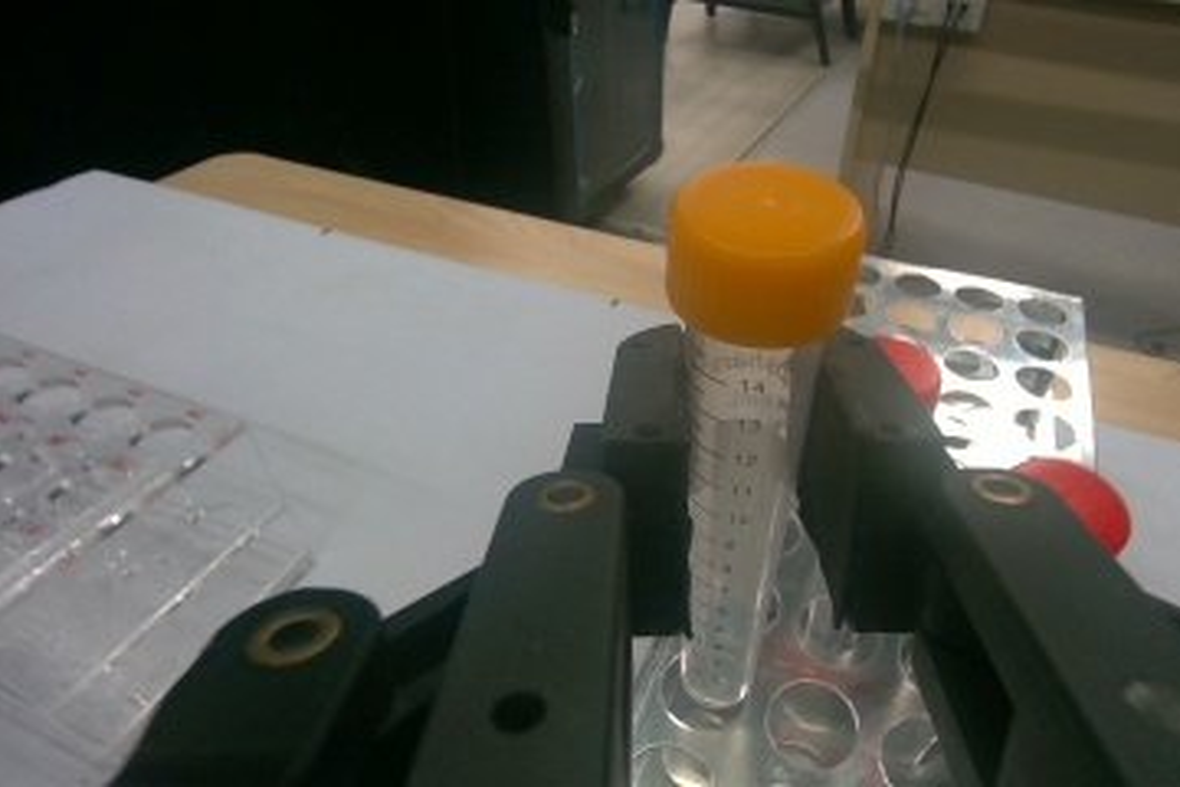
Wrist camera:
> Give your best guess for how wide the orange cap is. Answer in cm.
roughly 1.8 cm
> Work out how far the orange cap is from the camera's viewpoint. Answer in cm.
roughly 6.6 cm
